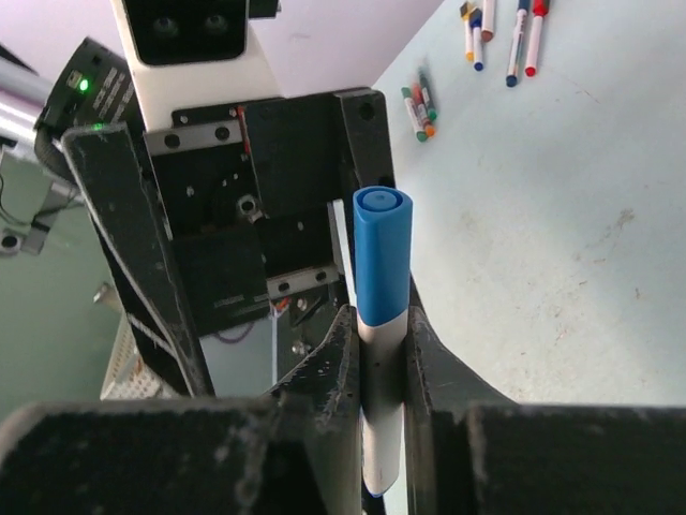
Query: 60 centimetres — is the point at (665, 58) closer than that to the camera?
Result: Yep.
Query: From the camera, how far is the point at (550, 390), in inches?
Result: 11.2 inches.
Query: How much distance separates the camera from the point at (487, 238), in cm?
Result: 38.6 centimetres.
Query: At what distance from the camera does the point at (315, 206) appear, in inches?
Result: 8.5 inches.
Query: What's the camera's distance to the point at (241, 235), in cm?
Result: 21.0 centimetres.
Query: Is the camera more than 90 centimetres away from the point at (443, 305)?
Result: Nope.
